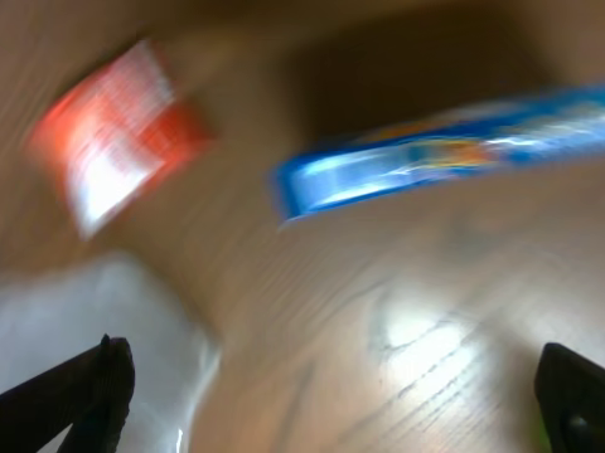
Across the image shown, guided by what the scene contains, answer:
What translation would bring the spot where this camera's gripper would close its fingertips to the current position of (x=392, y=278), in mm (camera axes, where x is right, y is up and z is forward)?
(56, -2, 185)

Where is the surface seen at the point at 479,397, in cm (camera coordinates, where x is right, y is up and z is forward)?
(12.9, -12.5, 28.8)

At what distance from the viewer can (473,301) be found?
274mm

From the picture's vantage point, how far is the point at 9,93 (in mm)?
297

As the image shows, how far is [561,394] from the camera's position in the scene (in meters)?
0.082

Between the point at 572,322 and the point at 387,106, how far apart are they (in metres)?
0.195

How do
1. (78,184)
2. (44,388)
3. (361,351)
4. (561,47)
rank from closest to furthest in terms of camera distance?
(44,388) < (561,47) < (78,184) < (361,351)

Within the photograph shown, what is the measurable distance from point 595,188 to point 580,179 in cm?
1.1

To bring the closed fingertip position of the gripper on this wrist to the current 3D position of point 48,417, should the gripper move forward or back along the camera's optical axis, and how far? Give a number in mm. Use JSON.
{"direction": "back", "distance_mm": 23}

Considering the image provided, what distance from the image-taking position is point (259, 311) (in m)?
0.301

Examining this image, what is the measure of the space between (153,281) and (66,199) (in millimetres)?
85

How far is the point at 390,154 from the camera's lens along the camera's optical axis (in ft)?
0.562

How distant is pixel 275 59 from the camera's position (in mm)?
263

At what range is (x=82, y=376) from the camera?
8.0 cm

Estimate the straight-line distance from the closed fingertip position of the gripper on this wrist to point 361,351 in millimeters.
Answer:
212

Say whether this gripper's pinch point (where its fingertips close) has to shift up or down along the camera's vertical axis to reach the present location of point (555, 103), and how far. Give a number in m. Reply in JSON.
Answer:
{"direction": "up", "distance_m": 0.085}

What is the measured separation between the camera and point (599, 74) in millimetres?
232

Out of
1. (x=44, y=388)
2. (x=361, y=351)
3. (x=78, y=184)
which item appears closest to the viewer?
(x=44, y=388)

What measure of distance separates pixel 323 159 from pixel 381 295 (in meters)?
0.140

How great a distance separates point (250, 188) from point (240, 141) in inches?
1.25

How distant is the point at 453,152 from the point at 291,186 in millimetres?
71

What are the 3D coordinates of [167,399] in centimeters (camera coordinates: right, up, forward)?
(-10.6, -13.6, 33.0)

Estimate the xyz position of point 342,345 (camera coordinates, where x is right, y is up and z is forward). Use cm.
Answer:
(2.9, -8.7, 29.7)

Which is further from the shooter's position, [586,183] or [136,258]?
[136,258]

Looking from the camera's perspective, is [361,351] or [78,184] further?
[361,351]

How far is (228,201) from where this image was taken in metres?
0.287

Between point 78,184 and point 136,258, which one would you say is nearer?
point 78,184
